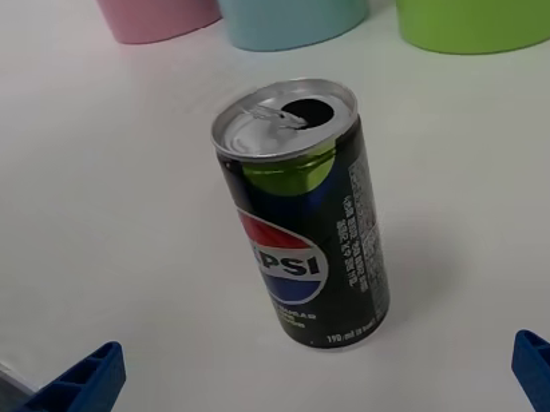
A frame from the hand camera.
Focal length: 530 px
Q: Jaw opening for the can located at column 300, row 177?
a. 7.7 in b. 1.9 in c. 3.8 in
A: b.
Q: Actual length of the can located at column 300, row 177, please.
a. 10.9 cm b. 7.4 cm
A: a.
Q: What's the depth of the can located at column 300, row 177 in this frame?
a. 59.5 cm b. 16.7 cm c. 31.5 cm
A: b.
